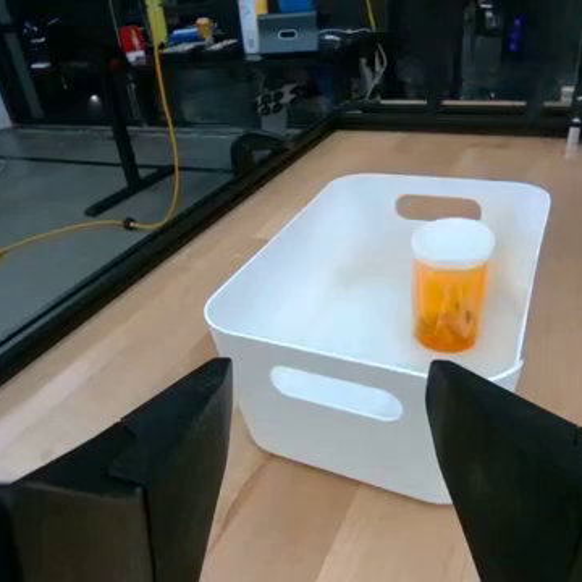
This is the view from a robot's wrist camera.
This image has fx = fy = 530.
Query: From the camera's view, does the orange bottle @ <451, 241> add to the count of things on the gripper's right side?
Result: Yes
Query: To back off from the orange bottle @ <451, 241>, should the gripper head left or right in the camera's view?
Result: Left
